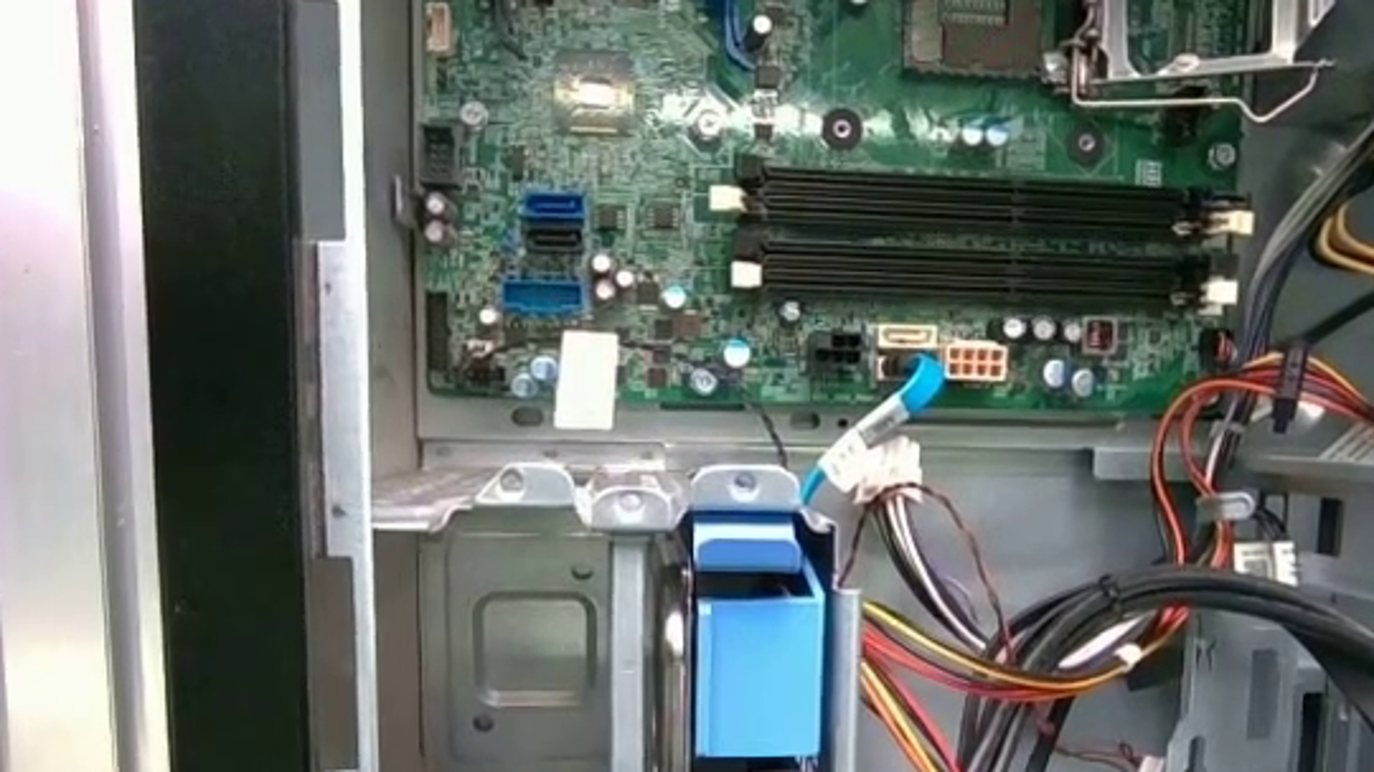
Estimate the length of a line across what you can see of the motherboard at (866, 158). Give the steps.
Actual size ≈ 24.5 cm
Edges: (417, 158), (1238, 158)
Apparent size = 1238 - 417 = 821 px
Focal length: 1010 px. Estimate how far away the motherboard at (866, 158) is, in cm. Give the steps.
Distance from the camera = focal length · actual size / apparent size = 1010 · 24.5 / 821 = 30.1 cm
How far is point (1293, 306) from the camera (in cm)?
32.9
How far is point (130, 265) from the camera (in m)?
0.29
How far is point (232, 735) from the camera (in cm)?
14.0
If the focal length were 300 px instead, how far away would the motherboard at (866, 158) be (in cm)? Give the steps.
Distance from the camera = focal length · actual size / apparent size = 300 · 24.5 / 821 = 9.0 cm
